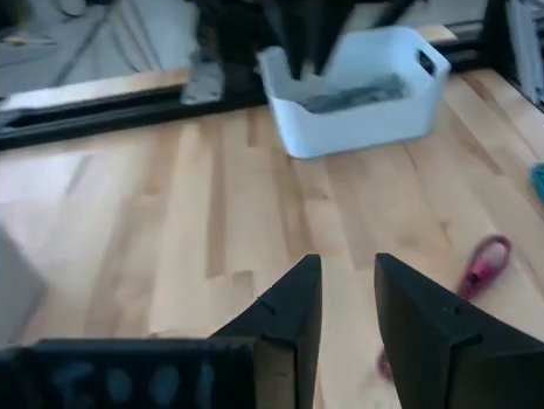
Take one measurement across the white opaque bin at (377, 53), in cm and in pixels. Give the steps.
Actual size ≈ 19.9 cm
Opposite edges: (271, 106), (448, 73)
Apparent size = √((448 - 271)² + (106 - 73)²) = 180 px
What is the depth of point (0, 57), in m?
3.08
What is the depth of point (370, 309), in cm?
30.1
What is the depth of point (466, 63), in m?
0.56
